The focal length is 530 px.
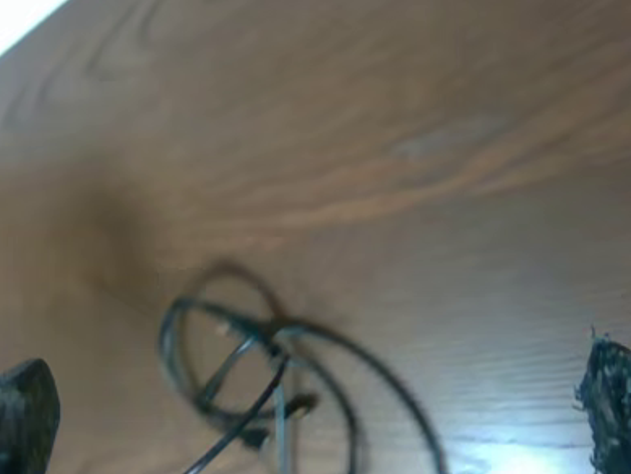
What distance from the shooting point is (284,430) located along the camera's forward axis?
17.92 inches

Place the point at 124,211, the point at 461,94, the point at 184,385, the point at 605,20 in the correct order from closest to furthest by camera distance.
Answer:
the point at 605,20 → the point at 461,94 → the point at 184,385 → the point at 124,211

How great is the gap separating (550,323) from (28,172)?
2.119ft

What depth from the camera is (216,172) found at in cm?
49.4

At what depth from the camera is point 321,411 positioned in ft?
1.424

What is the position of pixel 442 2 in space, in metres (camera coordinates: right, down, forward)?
(0.091, -0.168, 0.371)

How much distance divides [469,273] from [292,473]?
231 millimetres

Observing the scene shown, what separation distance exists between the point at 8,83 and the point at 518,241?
0.700m

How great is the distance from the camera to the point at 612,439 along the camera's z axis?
0.089m

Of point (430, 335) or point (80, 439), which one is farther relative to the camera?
point (80, 439)

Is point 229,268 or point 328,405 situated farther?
point 229,268

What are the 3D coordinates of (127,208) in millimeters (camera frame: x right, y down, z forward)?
(-205, -31, 569)

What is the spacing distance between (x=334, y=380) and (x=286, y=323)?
0.063 meters

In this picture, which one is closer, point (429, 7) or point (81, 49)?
point (429, 7)

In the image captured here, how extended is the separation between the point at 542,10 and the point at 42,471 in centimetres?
36.3

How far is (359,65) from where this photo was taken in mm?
409

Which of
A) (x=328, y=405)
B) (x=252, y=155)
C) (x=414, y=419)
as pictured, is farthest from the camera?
(x=252, y=155)

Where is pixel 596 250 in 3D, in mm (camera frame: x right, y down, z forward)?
(171, 8, 323)

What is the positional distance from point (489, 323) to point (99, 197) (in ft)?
1.468

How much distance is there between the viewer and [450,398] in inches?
14.76

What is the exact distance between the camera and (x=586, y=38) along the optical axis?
322mm

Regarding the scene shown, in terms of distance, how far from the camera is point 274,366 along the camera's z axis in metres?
0.460

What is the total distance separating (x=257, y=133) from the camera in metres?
0.467
